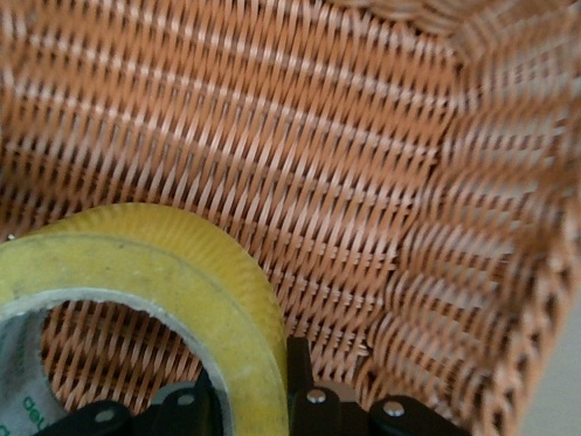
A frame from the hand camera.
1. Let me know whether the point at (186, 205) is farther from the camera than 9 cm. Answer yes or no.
Yes
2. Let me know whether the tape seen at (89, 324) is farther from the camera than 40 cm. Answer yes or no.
No
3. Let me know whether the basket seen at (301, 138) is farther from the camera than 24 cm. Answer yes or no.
No
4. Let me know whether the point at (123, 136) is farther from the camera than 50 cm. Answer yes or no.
No
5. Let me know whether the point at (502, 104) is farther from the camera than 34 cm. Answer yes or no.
No
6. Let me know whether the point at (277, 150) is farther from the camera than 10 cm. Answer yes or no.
Yes
